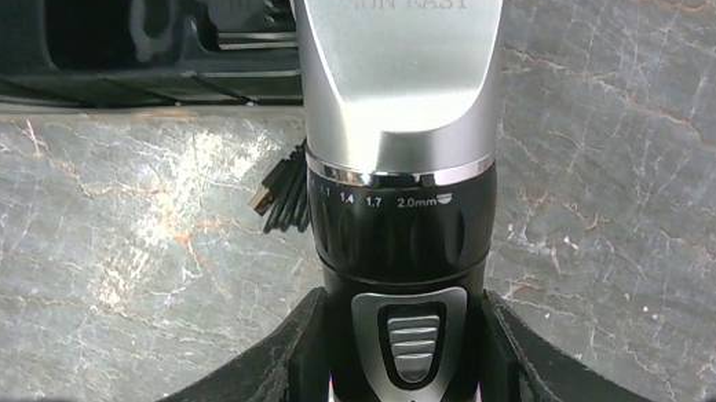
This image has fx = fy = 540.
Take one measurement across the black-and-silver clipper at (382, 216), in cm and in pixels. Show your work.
True span ~ 3.6 cm
Edge pixels: (313, 216), (493, 216)
Span in the image = 493 - 313 = 180 px
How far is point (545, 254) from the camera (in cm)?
28.9
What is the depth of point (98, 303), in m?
0.279
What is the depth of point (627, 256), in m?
0.292
